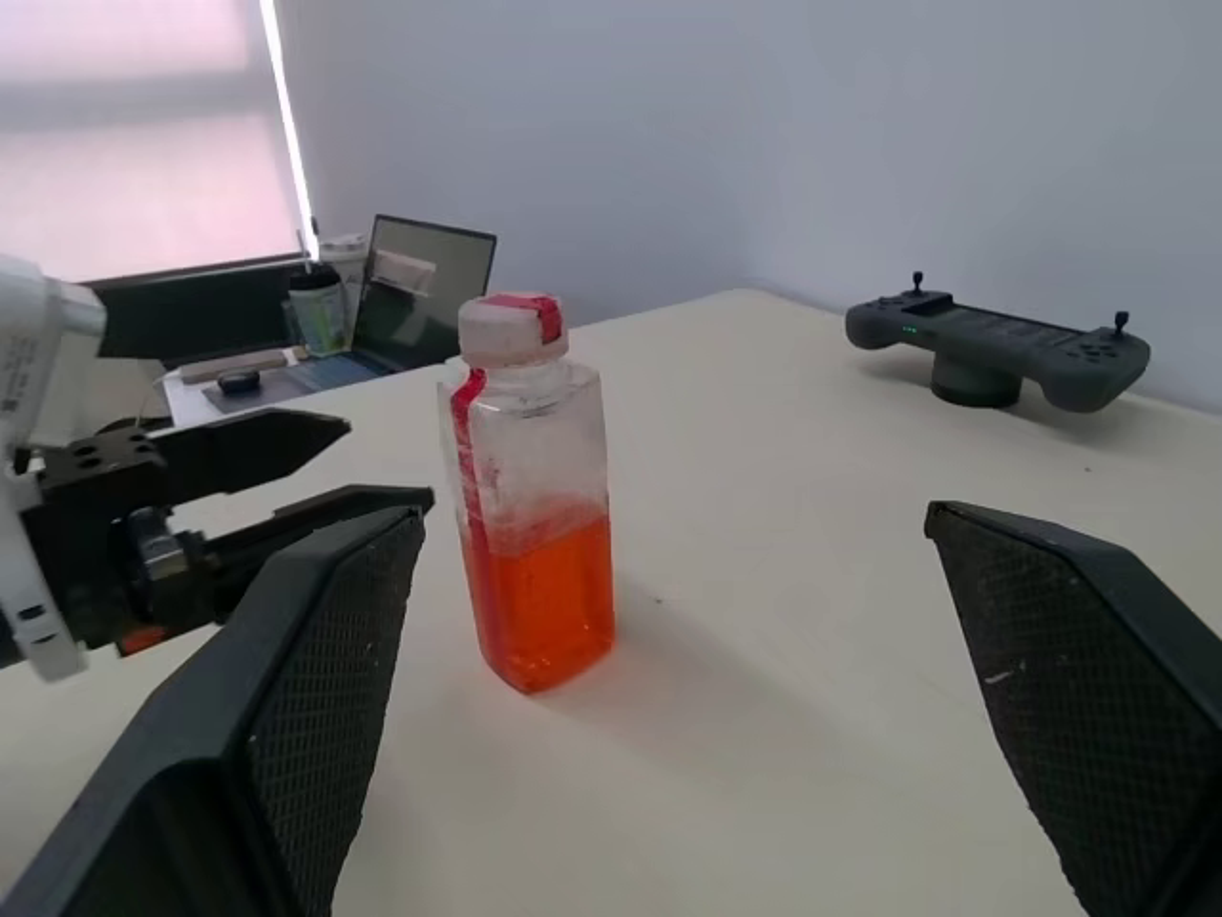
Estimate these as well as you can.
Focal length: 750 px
> Could a parallel gripper set to 2 cm close around the white cap at (506, 329)?
1: No
2: Yes
1
> Jaw opening for the bottle at (524, 438)?
1: 12.3 cm
2: 50.6 cm
3: 25.0 cm
4: 6.1 cm
4
> Length of the bottle at (524, 438) (longest side)?
1: 28.5 cm
2: 16.3 cm
3: 50.1 cm
2
> Guess how far the bottle at (524, 438) is from the lens.
1: 6.2 cm
2: 27.7 cm
3: 58.5 cm
4: 13.1 cm
2
> How far from the bottle at (524, 438) is the white cap at (506, 329)?
1: 4.1 cm
2: 10.3 cm
3: 6.5 cm
1
